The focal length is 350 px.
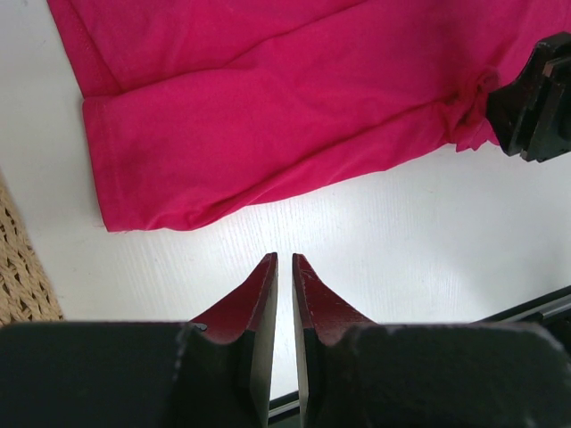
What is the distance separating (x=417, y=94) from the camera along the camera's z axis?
1.178 ft

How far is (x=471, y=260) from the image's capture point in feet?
1.557

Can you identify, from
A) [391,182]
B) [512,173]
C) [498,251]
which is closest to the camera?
[391,182]

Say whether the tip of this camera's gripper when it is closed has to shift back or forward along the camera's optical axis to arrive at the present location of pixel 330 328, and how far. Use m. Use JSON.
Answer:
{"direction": "back", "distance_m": 0.077}

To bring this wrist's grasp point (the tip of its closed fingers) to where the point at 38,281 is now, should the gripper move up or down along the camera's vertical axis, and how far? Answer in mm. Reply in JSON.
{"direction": "down", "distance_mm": 34}

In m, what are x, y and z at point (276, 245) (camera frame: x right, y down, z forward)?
(-0.013, 0.028, 0.375)

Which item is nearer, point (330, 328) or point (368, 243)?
point (330, 328)

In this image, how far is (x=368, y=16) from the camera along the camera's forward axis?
12.54 inches

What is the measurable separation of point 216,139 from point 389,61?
0.185 m

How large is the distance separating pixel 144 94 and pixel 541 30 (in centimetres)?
42.8

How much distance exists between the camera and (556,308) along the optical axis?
56.1 centimetres

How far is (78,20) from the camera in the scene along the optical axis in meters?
0.259

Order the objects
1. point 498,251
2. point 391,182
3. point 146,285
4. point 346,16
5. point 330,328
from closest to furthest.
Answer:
1. point 330,328
2. point 346,16
3. point 146,285
4. point 391,182
5. point 498,251

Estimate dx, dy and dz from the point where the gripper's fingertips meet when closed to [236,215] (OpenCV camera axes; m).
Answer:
(-0.049, -0.021, 0.201)

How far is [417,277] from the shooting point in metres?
0.454

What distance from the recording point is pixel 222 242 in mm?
355

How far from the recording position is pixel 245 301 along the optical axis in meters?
0.092

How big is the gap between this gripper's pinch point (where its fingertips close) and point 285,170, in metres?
0.196

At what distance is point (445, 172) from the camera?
0.412 meters

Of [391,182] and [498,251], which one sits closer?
[391,182]

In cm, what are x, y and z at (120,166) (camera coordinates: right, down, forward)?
(-14.0, -4.5, 29.1)

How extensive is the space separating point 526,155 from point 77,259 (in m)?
0.401

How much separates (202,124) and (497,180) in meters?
0.370

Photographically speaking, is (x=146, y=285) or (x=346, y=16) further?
(x=146, y=285)

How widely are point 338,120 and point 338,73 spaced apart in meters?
0.043

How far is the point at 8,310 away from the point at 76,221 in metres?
0.091

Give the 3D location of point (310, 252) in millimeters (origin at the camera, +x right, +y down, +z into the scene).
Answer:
(26, 37, 391)
